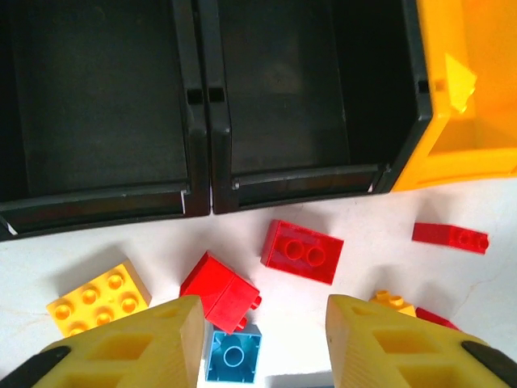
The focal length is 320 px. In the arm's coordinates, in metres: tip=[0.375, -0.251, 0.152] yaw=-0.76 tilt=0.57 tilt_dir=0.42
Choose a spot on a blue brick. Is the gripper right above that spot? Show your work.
Blue brick: pixel (234, 356)
Where the gripper would land: (224, 264)
Offset right in the image ≈ 0.007 m
Offset up in the image ≈ -0.060 m
Image right, in the arm's axes = (cos(yaw), sin(yaw)) = (cos(-0.76), sin(-0.76)) = (0.725, -0.689)
Image up, in the arm's axes = (-sin(yaw), cos(yaw)) = (0.689, 0.725)
Move = offset right * image right + offset up * image up = 0.007 * (0.725, -0.689) + (-0.060) * (0.689, 0.725) = (-0.036, -0.048) m
Goal = tip + move = (0.375, -0.251) + (-0.036, -0.048) = (0.339, -0.299) m
Length of the move = sqrt((-0.036)^2 + (-0.048)^2) = 0.060 m
Lined up (within 0.02 m)? 0.060 >= 0.02, so no
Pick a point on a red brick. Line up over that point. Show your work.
Red brick: pixel (301, 251)
Where the gripper would land: (224, 264)
Offset right in the image ≈ 0.052 m
Offset up in the image ≈ 0.005 m
Image right, in the arm's axes = (cos(yaw), sin(yaw)) = (cos(-0.76), sin(-0.76)) = (0.725, -0.689)
Image up, in the arm's axes = (-sin(yaw), cos(yaw)) = (0.689, 0.725)
Move = offset right * image right + offset up * image up = 0.052 * (0.725, -0.689) + 0.005 * (0.689, 0.725) = (0.041, -0.032) m
Goal = tip + move = (0.375, -0.251) + (0.041, -0.032) = (0.416, -0.283) m
Length of the move = sqrt(0.041^2 + (-0.032)^2) = 0.052 m
Lined up already (within 0.02 m)? 0.052 >= 0.02, so no
